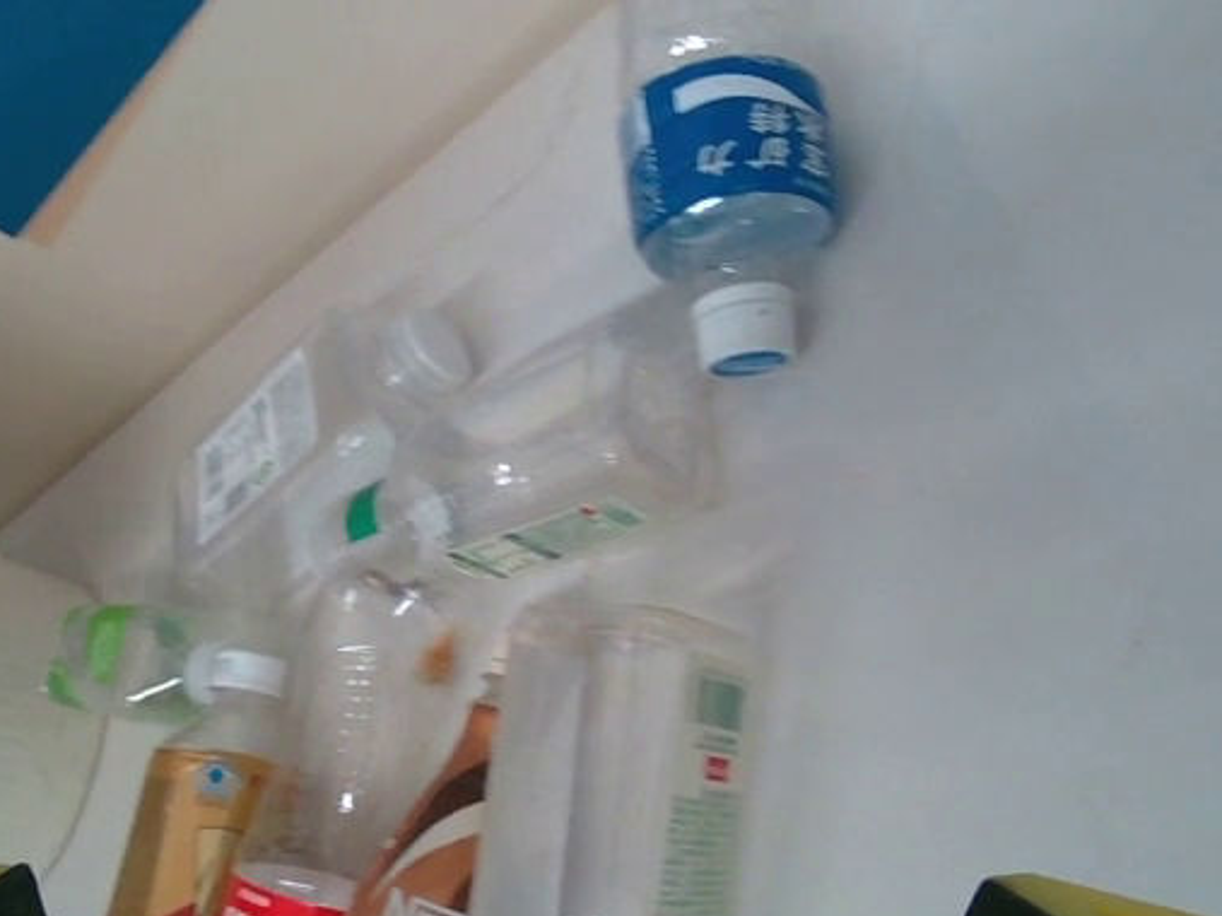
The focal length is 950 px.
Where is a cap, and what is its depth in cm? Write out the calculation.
Location: (745, 324)
Edge pixels: (695, 329), (794, 329)
Apparent size = 794 - 695 = 99 px
True size ≈ 3.0 cm
Distance from the camera = focal length · true size / apparent size = 950 · 3.0 / 99 = 28.8 cm
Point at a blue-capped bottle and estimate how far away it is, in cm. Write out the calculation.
Location: (724, 133)
Edge pixels: (631, 192), (835, 175)
Apparent size = √((835 - 631)² + (192 - 175)²) = 205 px
True size ≈ 6.2 cm
Distance from the camera = focal length · true size / apparent size = 950 · 6.2 / 205 = 28.7 cm
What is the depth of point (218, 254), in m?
0.553
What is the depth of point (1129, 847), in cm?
20.8
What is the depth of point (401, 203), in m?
0.501
